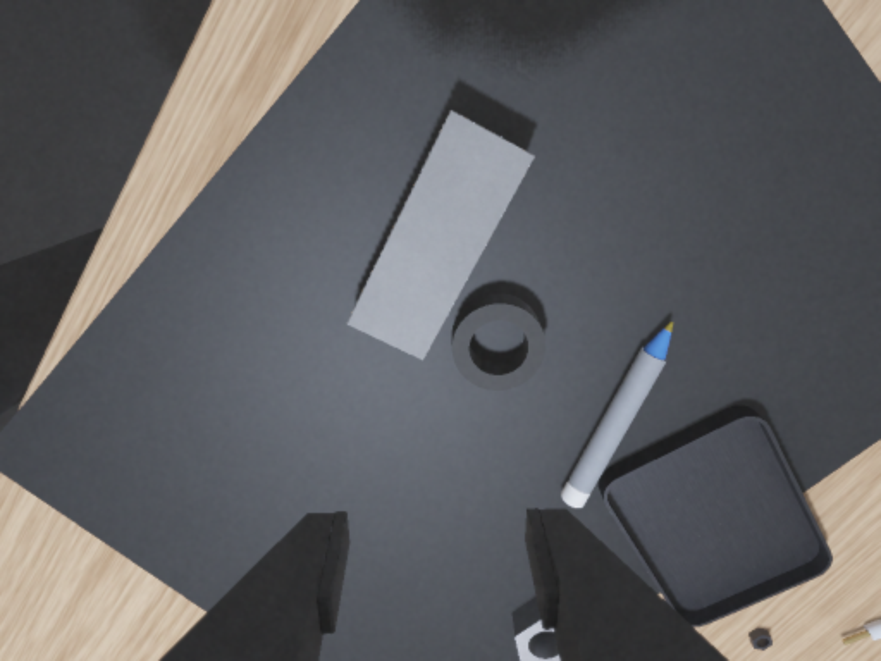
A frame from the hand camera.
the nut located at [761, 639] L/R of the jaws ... Right.
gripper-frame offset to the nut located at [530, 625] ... Right: 6.2 cm, down: 25.1 cm and forward: 18.8 cm.
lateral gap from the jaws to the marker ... Right: 10.5 cm.
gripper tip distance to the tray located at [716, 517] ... 32.6 cm.
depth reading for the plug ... 41.1 cm.
